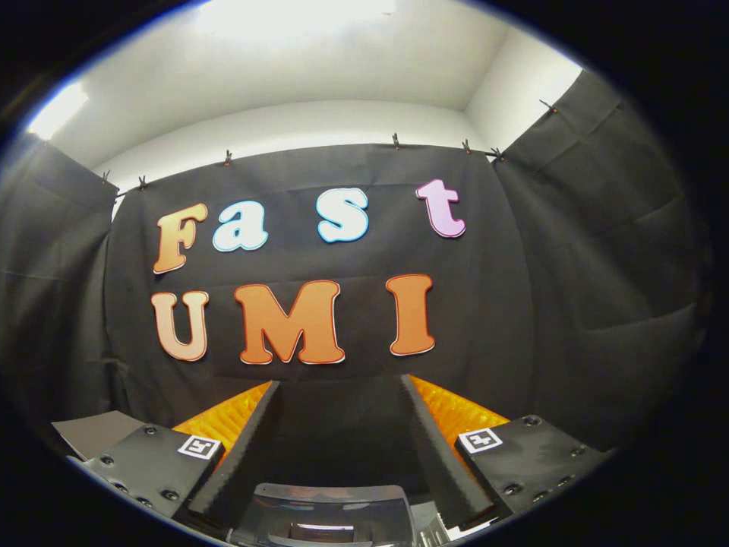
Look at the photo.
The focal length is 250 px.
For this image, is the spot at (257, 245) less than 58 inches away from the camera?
yep
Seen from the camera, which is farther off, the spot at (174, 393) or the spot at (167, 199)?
the spot at (167, 199)
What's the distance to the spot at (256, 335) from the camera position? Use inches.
29.9 inches
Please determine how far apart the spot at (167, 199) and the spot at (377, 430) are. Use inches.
58.3 inches
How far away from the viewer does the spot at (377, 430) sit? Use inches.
28.7 inches
